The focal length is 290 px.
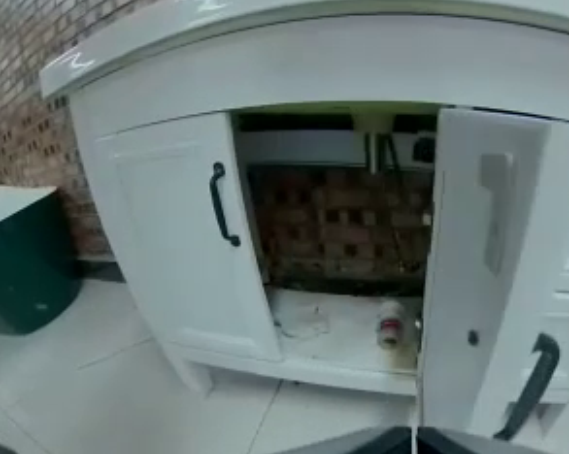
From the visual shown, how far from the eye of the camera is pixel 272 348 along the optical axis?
1.857 feet

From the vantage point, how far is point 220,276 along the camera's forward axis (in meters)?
0.533

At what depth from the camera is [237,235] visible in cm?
47.5

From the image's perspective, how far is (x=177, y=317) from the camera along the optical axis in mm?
647

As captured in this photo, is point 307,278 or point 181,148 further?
point 307,278

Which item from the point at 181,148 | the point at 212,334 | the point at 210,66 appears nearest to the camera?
the point at 210,66

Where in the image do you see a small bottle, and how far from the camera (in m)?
[393, 330], 0.525 m

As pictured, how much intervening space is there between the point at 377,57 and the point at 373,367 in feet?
1.685

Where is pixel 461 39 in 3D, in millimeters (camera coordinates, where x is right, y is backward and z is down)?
(155, -241, -200)

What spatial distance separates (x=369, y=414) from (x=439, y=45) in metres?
0.727

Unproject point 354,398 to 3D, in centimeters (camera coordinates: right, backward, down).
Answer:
(14.5, -64.1, 42.4)

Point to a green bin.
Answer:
[2, 249]

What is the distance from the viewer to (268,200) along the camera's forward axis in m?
0.622

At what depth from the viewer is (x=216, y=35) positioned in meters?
0.364

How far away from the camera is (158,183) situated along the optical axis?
505 millimetres

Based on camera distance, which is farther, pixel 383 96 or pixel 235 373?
pixel 235 373

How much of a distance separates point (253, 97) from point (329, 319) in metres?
0.468

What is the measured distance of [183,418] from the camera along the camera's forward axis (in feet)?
2.446

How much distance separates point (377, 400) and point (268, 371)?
277mm
